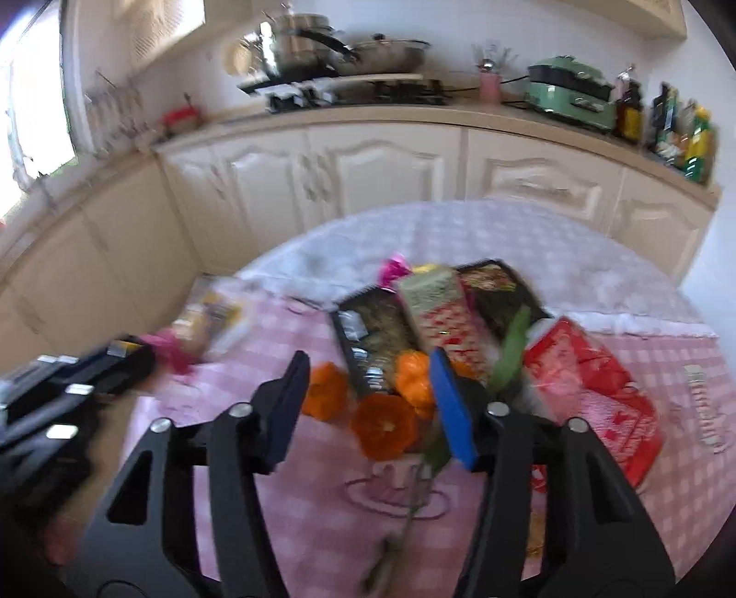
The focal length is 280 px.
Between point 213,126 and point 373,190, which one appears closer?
point 373,190

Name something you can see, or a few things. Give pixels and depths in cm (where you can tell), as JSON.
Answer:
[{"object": "pink checked tabletop", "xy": [323, 530]}, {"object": "black wrapper", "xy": [369, 332], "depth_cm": 19.2}, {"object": "red packet", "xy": [594, 392], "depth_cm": 10.2}]

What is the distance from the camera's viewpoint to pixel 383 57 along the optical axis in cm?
62.0

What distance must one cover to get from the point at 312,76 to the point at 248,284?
0.917 m

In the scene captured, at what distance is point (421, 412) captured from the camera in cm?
13.0

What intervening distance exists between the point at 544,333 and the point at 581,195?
0.629 meters

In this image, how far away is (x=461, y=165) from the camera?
0.601 meters

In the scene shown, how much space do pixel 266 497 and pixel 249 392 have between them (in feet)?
0.234

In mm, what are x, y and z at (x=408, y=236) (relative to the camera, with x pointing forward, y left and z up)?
(283, -38, 48)

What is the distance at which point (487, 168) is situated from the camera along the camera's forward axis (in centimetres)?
57.9

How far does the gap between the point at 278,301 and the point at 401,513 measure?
0.596 feet

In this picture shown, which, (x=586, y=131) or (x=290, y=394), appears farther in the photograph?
(x=586, y=131)

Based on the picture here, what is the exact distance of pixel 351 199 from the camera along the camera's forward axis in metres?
0.769

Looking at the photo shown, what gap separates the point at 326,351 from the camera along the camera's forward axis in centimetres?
18.7

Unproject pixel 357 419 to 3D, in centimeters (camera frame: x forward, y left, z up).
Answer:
(14.1, 0.7, -7.3)

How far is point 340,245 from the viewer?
0.281 m

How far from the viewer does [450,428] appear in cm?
8.3

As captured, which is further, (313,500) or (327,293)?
(327,293)
